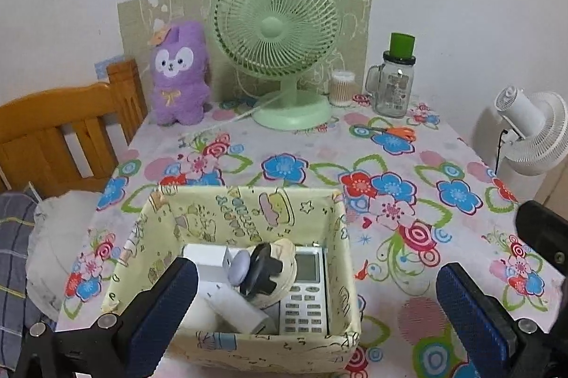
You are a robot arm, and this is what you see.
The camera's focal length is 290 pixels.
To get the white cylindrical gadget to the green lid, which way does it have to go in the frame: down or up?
Up
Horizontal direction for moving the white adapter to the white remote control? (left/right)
Right
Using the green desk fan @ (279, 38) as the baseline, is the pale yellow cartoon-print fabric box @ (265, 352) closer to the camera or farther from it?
Closer
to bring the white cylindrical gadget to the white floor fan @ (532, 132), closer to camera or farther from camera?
Farther
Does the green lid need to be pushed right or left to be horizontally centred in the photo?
Left
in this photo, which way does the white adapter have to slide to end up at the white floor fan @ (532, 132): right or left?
Right
